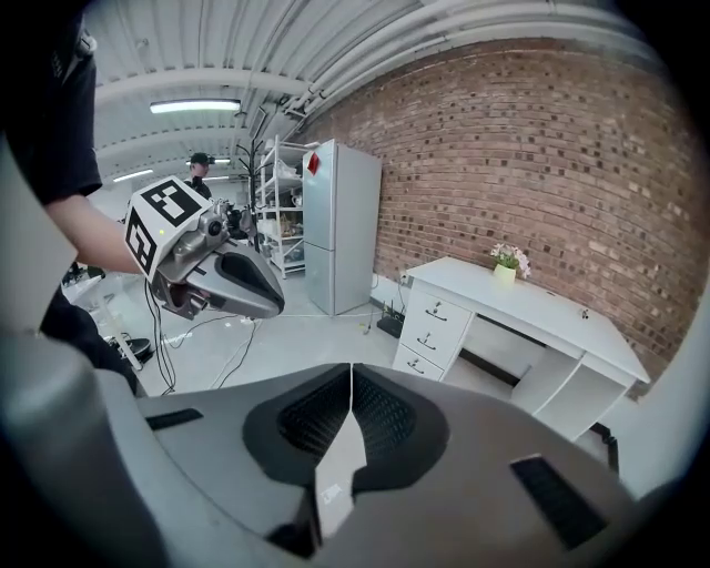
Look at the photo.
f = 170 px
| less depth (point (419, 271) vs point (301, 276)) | Point (419, 271) |
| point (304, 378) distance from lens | 8 cm |
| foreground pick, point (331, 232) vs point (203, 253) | Point (203, 253) |
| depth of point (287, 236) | 236 cm |
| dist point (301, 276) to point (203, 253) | 252 cm |
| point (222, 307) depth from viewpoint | 15 cm |
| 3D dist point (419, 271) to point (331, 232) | 79 cm |
